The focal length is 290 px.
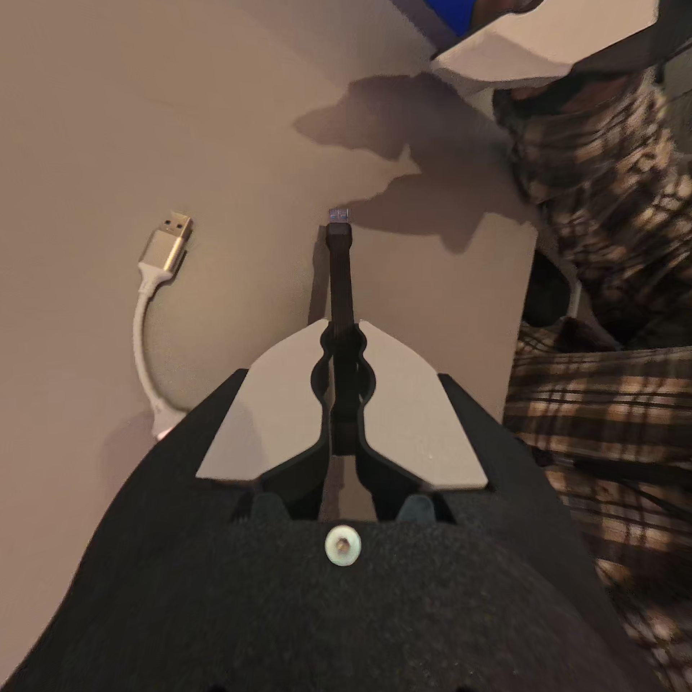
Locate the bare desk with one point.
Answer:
(112, 112)

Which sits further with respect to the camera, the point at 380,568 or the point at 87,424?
the point at 87,424

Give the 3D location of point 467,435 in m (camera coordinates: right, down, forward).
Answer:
(0.031, 0.023, 0.075)

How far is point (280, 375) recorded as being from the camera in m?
0.092

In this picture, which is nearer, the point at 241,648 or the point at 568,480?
the point at 241,648

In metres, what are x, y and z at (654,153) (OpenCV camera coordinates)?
(0.245, -0.153, 0.231)

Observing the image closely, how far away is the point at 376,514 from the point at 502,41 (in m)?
0.248

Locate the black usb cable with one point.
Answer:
(340, 299)

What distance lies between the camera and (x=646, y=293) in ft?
0.969

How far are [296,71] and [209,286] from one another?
0.492 feet

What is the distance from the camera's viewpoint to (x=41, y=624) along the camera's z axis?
123 mm

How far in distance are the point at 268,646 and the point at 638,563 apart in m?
0.335

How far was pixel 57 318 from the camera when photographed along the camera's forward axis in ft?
0.422

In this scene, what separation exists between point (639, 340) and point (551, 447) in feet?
0.517

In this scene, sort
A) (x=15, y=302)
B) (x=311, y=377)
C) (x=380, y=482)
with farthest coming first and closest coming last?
(x=15, y=302), (x=311, y=377), (x=380, y=482)

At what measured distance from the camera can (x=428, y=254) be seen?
229mm

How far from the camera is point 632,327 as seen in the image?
1.061ft

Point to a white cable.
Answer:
[138,330]

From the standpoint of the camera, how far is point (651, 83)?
194mm

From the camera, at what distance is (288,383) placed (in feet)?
0.293
